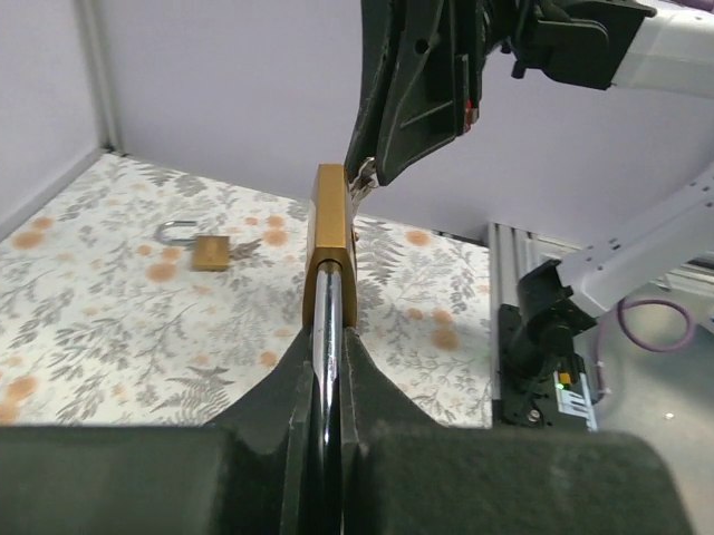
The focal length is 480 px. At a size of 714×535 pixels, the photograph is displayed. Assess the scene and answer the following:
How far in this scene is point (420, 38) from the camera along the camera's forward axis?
0.273 m

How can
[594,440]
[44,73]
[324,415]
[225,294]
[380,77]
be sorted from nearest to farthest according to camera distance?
[594,440]
[324,415]
[380,77]
[225,294]
[44,73]

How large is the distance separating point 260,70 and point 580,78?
0.555 m

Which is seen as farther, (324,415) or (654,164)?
(654,164)

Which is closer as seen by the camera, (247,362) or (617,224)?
(247,362)

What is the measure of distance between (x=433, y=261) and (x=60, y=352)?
53.8 centimetres

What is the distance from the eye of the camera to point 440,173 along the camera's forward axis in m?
0.843

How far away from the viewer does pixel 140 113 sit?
0.860 meters

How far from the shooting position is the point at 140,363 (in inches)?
21.64

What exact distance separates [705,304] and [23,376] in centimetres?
100.0

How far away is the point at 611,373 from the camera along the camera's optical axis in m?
0.668

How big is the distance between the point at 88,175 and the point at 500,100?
27.05 inches

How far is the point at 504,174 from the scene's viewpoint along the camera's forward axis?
0.826 meters

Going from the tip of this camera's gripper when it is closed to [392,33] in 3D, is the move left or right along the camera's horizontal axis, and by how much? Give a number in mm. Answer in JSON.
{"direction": "right", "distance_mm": 30}

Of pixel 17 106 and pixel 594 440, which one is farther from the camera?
pixel 17 106

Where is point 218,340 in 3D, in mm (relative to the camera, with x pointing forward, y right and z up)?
(594, -175, -92)

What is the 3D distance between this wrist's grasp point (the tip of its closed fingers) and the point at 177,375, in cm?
46.0

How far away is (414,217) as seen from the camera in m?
0.910

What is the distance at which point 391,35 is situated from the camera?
283mm

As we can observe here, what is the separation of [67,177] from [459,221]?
0.688m

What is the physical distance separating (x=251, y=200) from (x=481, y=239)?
430 mm

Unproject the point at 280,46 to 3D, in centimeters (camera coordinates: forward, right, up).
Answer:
(74.6, -12.0, 34.6)

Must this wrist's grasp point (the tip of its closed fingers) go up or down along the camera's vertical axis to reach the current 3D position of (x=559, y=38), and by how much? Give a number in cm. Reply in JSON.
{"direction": "up", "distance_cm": 17.9}

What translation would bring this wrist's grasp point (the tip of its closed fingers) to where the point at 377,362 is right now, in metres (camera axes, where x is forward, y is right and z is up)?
(0.464, 0.035, -0.101)

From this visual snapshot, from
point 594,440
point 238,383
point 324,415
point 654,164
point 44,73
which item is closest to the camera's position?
point 594,440

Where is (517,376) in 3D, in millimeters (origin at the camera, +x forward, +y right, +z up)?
(623, 205, -140)

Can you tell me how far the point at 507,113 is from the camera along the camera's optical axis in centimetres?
76.0
